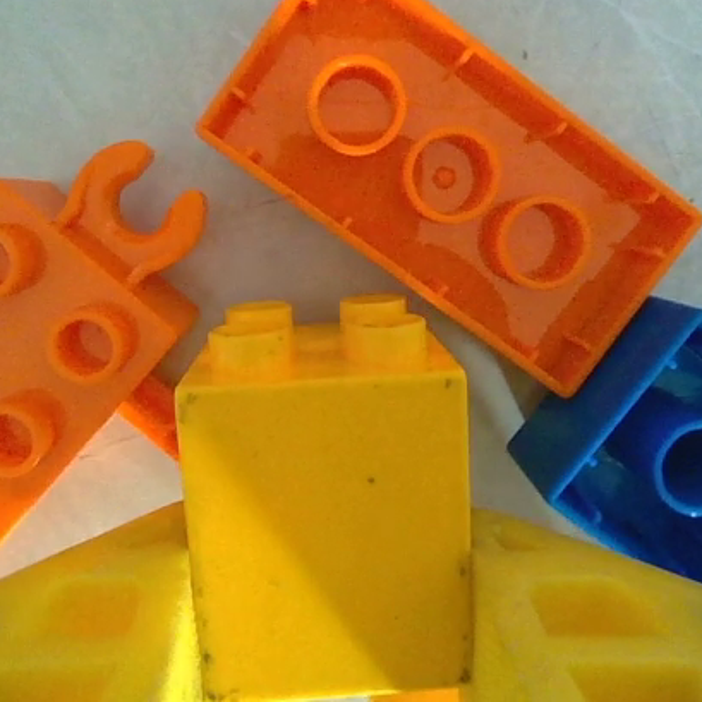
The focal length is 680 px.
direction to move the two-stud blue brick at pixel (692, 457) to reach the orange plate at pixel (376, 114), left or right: left
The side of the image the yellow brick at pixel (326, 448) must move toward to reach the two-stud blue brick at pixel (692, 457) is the right.
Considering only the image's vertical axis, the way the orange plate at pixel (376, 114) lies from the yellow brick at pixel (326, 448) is up.
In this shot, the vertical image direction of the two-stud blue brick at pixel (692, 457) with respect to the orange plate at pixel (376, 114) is down.
